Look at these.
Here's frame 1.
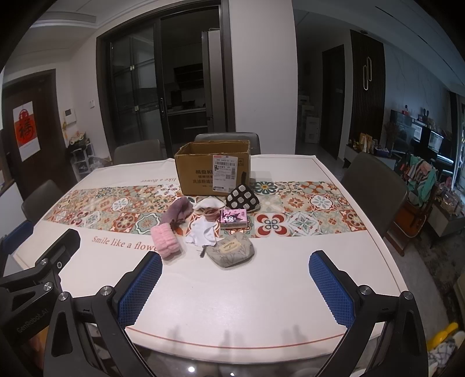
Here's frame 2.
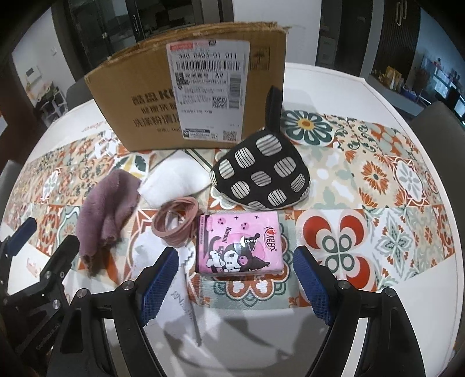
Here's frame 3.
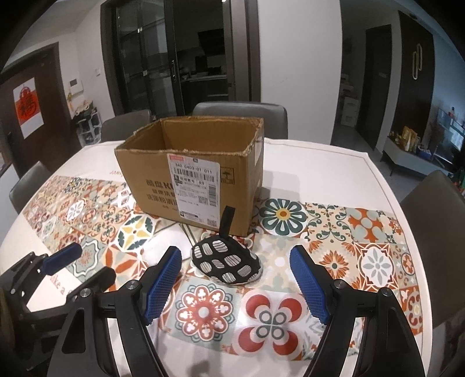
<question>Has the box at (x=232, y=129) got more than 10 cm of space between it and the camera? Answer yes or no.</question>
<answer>Yes.</answer>
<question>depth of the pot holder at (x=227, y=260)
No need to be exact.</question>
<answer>About 20 cm.</answer>
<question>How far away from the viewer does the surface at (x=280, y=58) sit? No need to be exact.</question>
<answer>About 92 cm.</answer>
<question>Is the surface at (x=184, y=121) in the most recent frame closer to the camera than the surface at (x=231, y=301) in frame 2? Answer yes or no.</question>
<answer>No.</answer>
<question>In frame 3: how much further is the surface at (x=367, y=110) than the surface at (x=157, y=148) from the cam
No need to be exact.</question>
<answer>About 178 cm.</answer>
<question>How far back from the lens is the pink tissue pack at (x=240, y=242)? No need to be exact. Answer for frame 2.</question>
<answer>About 14 cm.</answer>
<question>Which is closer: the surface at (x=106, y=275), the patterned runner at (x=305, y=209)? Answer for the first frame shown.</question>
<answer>The surface at (x=106, y=275).</answer>
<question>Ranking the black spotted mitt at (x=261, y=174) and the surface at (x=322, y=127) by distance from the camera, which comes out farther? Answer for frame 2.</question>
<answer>The surface at (x=322, y=127).</answer>
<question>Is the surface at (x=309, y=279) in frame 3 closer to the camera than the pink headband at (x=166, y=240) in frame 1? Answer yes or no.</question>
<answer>Yes.</answer>
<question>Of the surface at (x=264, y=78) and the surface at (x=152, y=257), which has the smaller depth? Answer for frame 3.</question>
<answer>The surface at (x=152, y=257).</answer>
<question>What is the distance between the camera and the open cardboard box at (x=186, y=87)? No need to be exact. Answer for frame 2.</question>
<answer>About 15 cm.</answer>
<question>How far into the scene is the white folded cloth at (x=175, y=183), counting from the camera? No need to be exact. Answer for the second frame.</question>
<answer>About 18 cm.</answer>
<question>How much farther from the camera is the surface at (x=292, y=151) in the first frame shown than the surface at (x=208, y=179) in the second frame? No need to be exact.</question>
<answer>149 cm.</answer>
